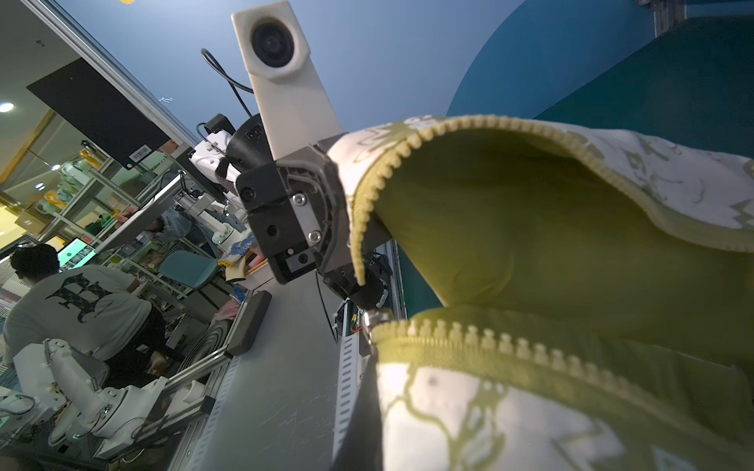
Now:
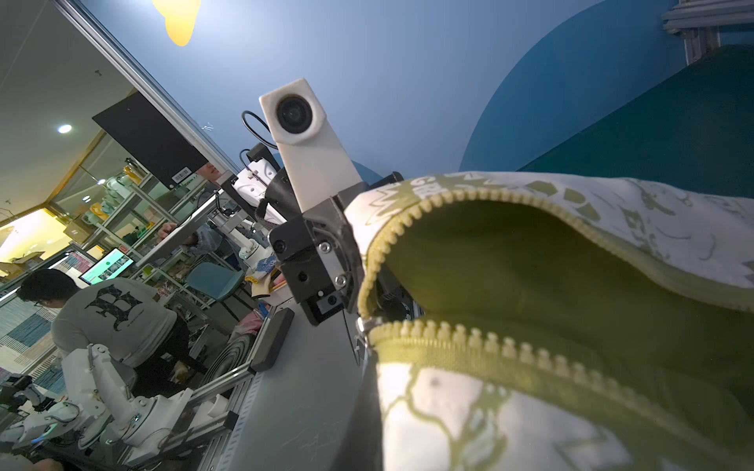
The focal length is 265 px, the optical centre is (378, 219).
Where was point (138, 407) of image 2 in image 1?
[108, 398]
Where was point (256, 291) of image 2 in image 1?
[231, 275]
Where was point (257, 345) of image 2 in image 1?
[233, 328]
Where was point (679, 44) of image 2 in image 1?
[649, 16]
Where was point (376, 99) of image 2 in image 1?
[348, 69]
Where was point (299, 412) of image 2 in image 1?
[277, 392]
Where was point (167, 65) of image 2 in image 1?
[112, 26]
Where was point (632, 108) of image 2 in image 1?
[603, 80]
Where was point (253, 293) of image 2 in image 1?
[228, 277]
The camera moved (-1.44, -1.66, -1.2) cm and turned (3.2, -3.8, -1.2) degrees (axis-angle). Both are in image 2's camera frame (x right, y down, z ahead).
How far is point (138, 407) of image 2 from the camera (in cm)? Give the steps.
Same point in image 1: (108, 398)
Lens distortion: small, but non-square pixels can throw off triangulation
Depth by eye: about 73.5 cm
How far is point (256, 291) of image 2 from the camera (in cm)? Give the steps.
Same point in image 1: (231, 275)
Lens distortion: small
With the camera's turn undone = (231, 275) rotated by (-3.2, 3.8, 1.2) degrees = (250, 286)
Disparity in x = 250 - 256 = -6 px, too small to triangulate
Depth by eye: about 85.9 cm
